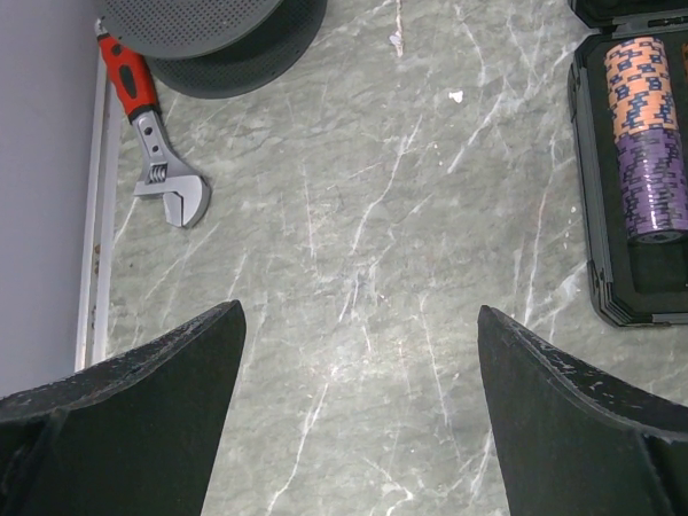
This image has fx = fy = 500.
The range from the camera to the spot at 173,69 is 0.487 m.
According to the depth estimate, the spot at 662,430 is 0.054 m from the camera.
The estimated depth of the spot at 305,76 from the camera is 0.456 m.
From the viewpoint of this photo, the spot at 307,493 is 0.377 m away.
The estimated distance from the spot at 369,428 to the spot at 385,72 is 0.301 m.
